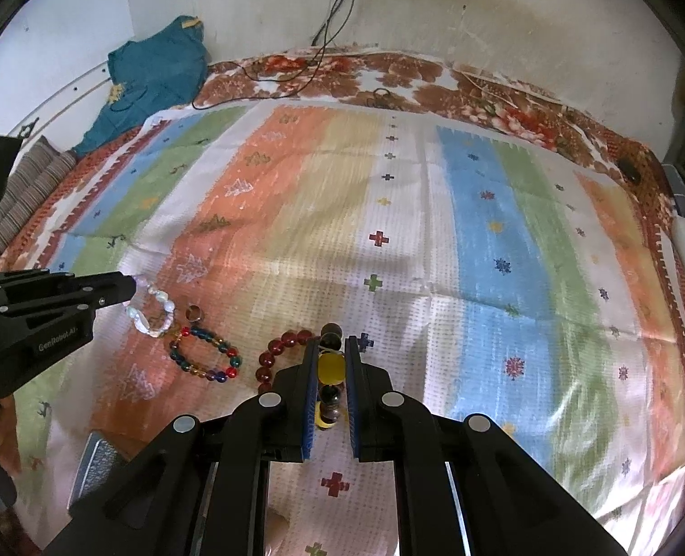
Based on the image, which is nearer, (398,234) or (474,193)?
(398,234)

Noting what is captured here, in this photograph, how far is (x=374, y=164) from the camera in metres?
0.363

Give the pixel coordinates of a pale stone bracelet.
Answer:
(153, 312)

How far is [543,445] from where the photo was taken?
16.1 cm

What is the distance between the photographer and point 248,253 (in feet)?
0.897

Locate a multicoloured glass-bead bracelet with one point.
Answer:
(205, 352)

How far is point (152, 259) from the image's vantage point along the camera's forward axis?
268 millimetres

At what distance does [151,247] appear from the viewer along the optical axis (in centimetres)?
27.8

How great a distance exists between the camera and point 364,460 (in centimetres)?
6.5

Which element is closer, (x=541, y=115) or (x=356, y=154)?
(x=356, y=154)

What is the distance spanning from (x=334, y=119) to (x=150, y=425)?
0.522m

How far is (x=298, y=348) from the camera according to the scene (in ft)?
0.718

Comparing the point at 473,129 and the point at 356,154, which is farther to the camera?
the point at 473,129

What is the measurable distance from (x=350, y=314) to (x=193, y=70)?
878mm

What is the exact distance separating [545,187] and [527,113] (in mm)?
308

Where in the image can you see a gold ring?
[195, 314]

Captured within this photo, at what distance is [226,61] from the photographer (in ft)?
2.164

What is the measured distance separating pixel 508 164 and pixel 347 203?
0.319m

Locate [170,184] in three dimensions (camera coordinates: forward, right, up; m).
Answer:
(0.346, -0.259, 0.142)

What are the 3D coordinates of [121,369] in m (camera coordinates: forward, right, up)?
(0.191, -0.208, -0.086)
